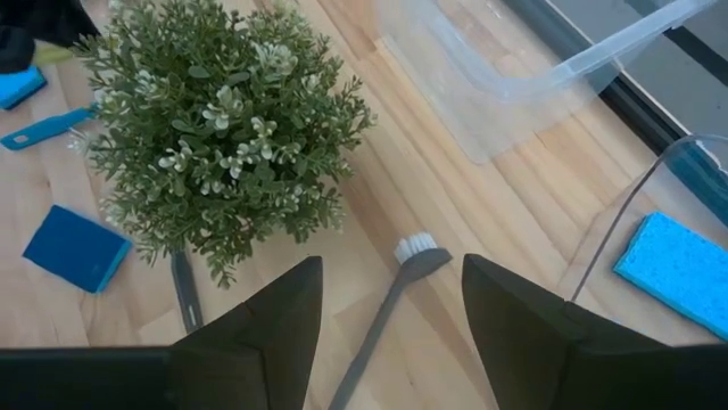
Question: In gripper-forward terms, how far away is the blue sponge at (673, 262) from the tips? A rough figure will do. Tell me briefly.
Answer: About 17 centimeters, forward only.

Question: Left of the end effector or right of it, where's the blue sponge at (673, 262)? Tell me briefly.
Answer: I'd say right.

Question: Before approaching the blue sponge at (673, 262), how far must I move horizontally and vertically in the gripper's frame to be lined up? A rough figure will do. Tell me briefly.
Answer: Go 25 centimeters to the right and 9 centimeters down.

